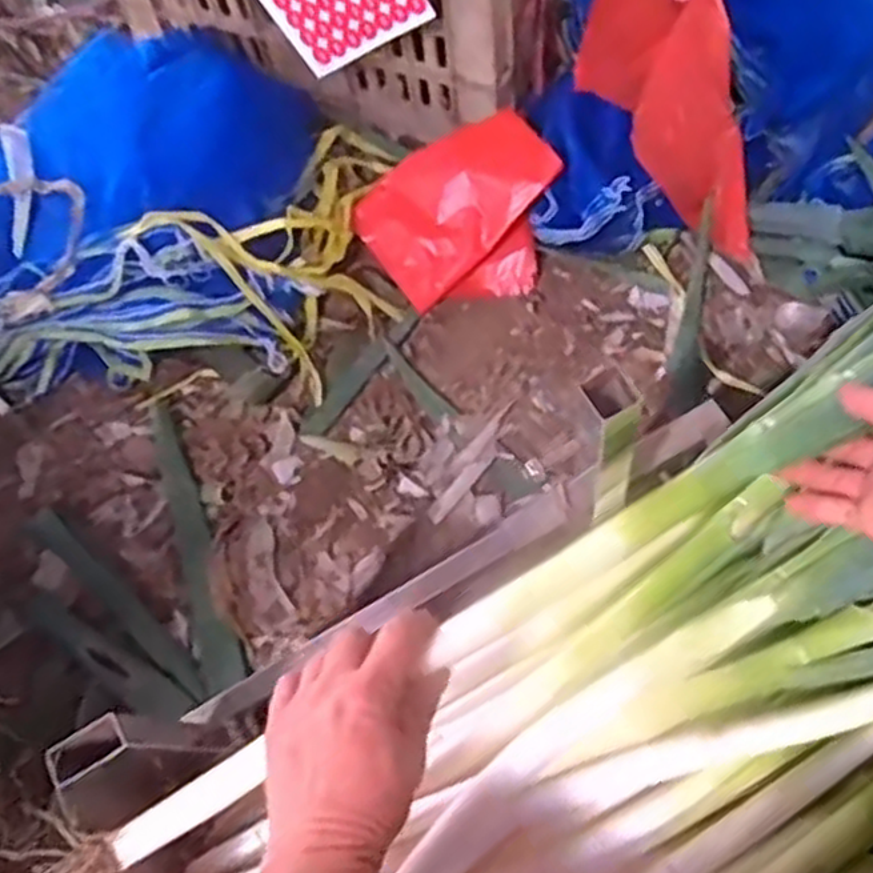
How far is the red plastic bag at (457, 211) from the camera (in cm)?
96.5
